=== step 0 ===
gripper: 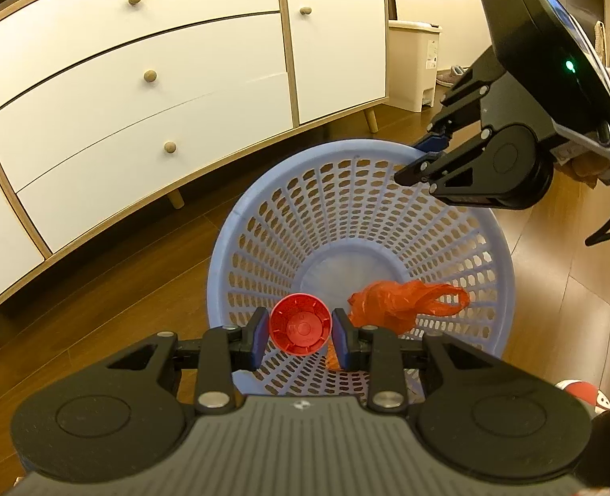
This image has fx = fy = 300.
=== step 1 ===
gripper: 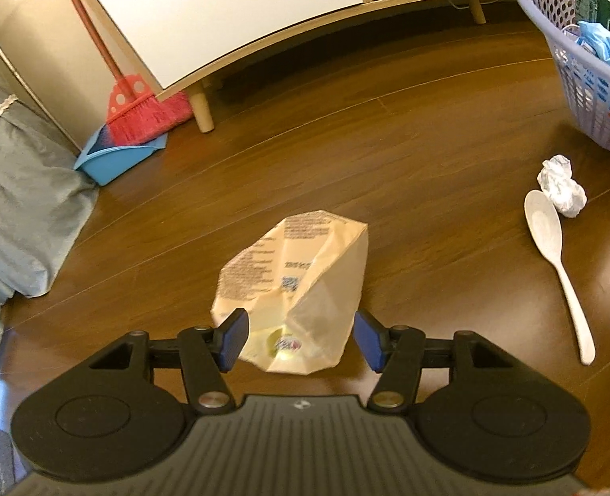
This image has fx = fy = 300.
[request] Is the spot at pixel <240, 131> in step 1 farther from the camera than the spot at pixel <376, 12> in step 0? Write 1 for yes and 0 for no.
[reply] 0
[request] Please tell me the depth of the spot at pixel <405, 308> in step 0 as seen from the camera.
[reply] 26.9 centimetres
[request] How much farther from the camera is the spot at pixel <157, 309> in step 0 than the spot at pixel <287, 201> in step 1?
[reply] 12.1 centimetres
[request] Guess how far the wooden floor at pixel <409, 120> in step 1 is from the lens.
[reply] 34.1 centimetres
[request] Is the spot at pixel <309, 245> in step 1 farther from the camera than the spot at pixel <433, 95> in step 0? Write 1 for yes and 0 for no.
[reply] 0
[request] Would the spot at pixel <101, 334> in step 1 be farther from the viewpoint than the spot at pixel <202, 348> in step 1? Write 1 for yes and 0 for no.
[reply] 1
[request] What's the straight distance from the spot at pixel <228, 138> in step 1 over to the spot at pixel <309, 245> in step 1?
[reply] 36.5 centimetres
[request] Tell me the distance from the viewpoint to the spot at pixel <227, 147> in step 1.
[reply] 46.5 centimetres
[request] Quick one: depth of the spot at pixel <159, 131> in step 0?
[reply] 45.5 centimetres
